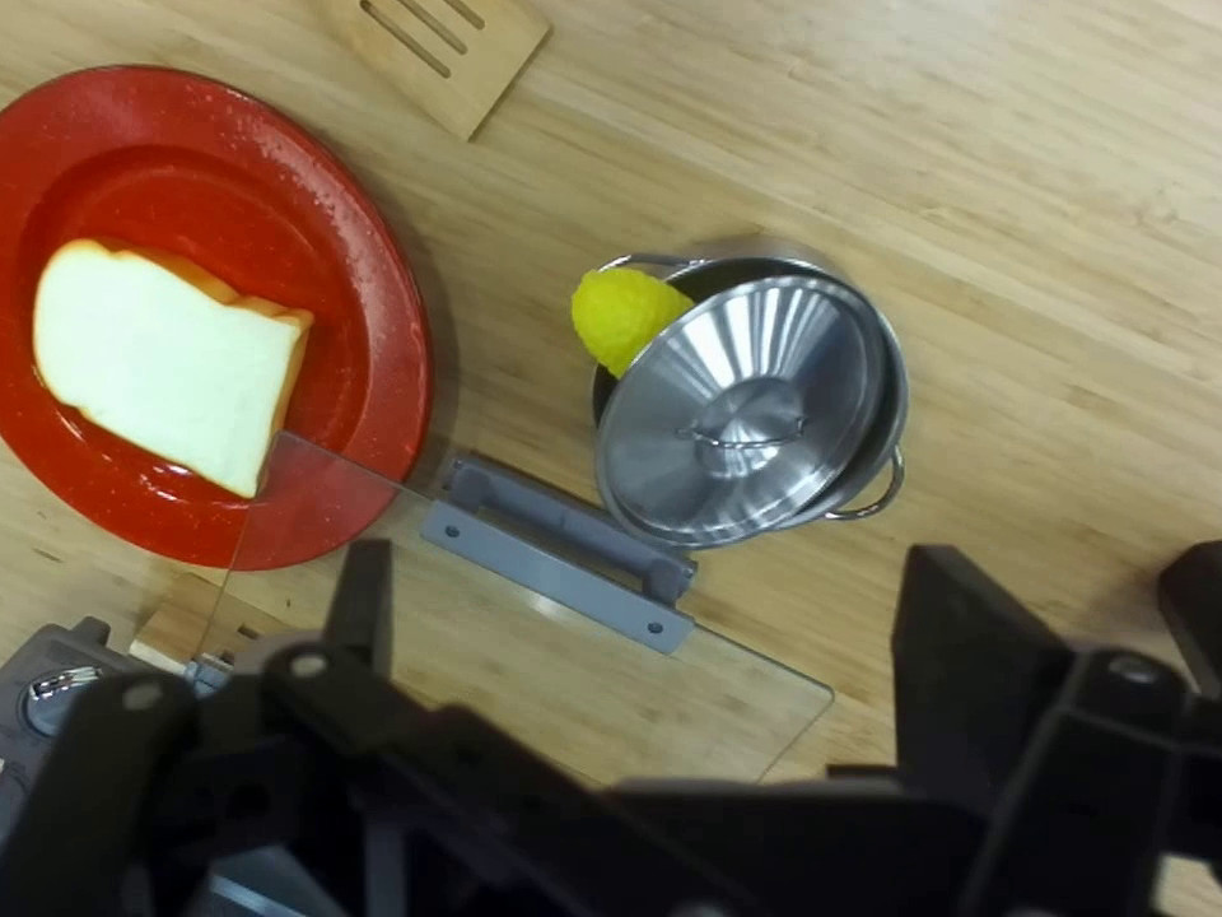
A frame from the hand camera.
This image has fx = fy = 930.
the yellow lemon physical width - 0.035 metres
line length the handle seen at (555, 577) to the red plate seen at (378, 320) - 0.145 metres
greater camera distance (the handle, the yellow lemon) - the handle
